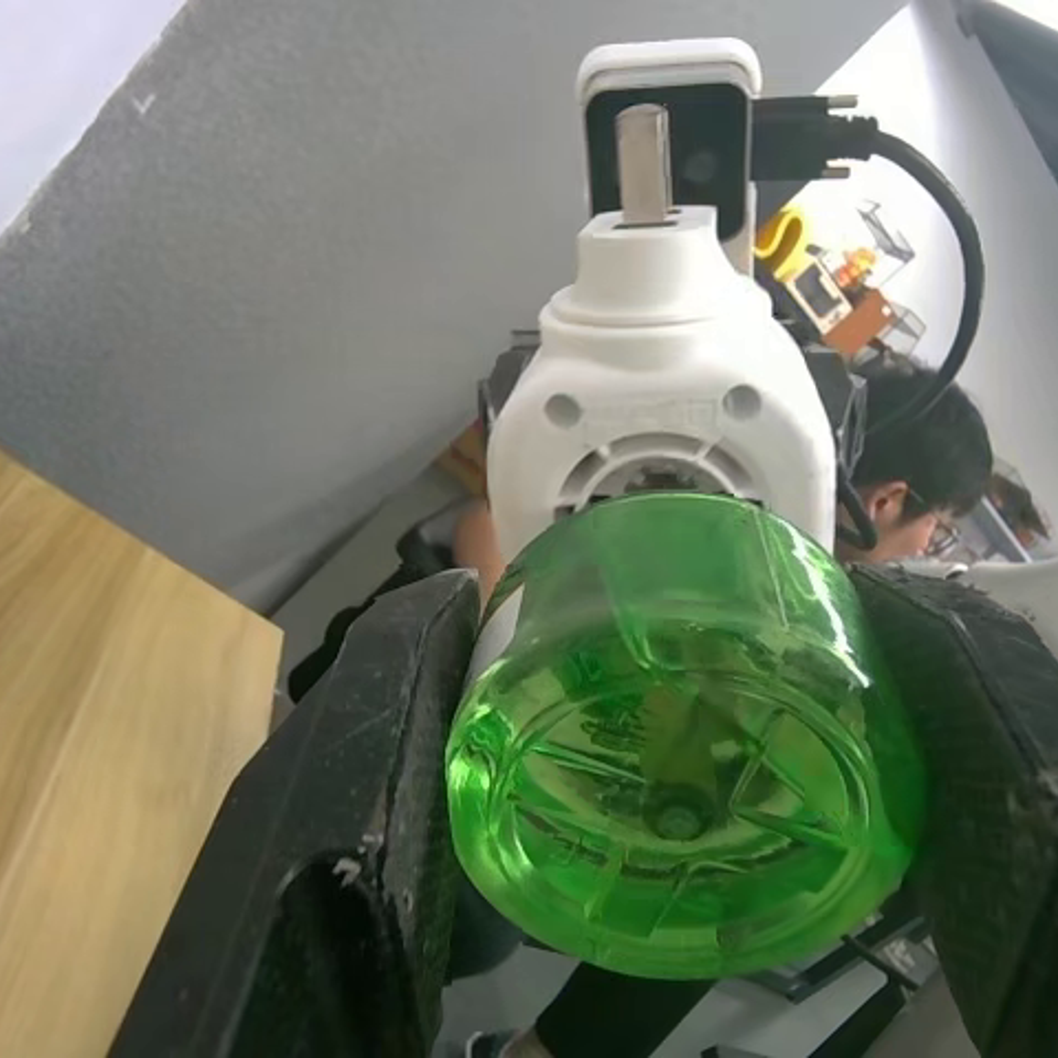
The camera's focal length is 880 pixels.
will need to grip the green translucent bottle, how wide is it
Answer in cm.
4.1cm
